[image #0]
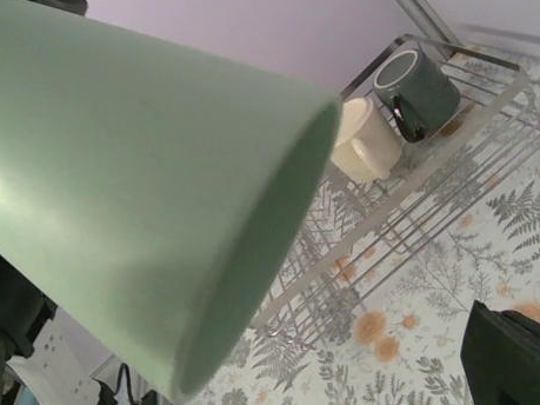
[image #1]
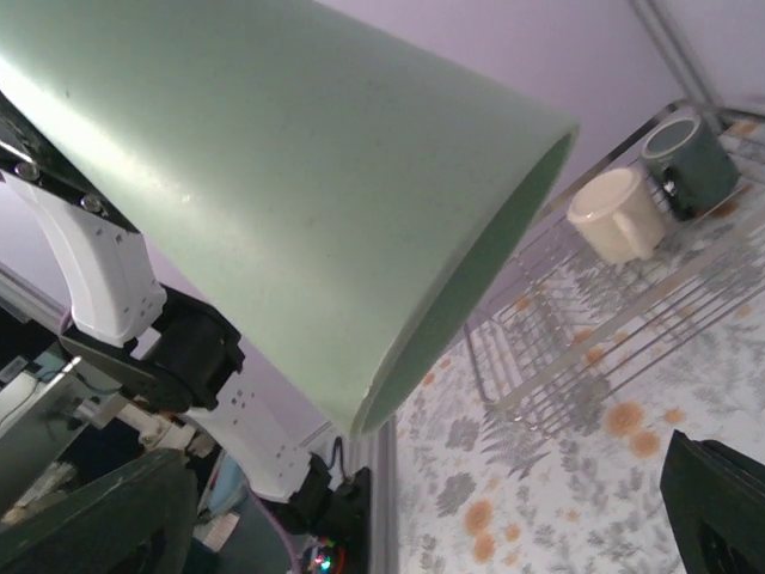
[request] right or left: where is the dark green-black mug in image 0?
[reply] Right.
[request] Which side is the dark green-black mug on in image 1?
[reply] Right.
